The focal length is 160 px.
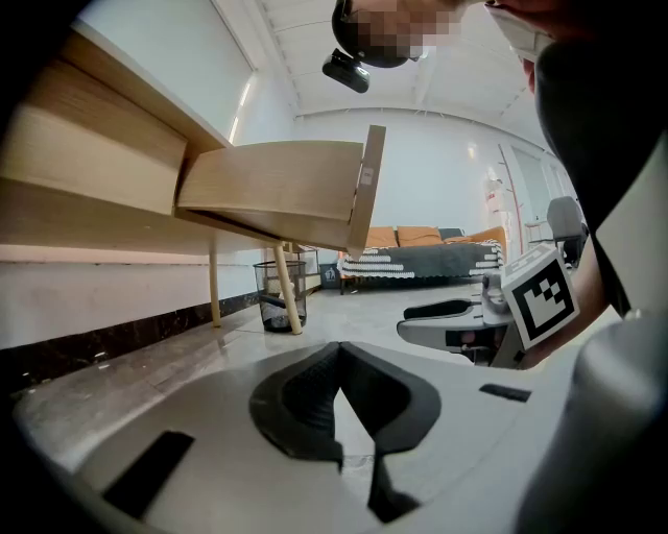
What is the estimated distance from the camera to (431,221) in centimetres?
186.3

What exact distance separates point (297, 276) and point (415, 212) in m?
1.894

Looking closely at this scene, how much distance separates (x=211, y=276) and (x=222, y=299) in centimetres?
26.4

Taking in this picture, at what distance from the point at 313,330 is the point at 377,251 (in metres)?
1.071

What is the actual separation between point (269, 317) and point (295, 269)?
226mm

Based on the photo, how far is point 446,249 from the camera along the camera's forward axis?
1446 mm

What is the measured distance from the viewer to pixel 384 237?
193.7 centimetres

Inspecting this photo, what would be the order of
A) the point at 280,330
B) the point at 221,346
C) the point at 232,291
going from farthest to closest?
the point at 232,291, the point at 280,330, the point at 221,346

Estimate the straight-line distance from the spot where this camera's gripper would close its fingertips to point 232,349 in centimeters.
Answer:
49.5

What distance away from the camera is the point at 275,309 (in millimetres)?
586

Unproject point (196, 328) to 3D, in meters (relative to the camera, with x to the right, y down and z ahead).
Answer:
(-0.604, 0.285, 0.541)

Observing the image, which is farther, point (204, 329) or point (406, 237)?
point (406, 237)

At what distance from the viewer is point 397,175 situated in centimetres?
183.2

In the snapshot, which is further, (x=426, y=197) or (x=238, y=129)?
(x=426, y=197)

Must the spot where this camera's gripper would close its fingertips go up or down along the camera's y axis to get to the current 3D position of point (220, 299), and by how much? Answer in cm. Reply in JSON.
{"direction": "down", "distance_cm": 13.8}

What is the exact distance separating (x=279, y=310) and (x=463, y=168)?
3.036 metres

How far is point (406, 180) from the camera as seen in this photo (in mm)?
1833

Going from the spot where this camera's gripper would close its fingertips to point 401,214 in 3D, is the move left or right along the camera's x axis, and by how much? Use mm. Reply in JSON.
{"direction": "right", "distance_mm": 874}

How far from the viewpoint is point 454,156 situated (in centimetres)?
176.7

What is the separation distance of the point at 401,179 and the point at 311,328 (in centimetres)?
209.5

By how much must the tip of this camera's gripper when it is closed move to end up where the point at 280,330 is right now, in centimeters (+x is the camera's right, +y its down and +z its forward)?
(-21.6, 21.0, 47.1)

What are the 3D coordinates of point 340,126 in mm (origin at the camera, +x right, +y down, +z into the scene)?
(115, -1935, 1781)

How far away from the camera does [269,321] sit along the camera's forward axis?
59.4cm

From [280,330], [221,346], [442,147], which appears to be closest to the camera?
[221,346]

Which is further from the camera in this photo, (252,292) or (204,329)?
(252,292)

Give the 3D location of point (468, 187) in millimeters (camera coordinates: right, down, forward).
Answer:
(2055, -1173, 1797)

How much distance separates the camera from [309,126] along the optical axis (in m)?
1.795
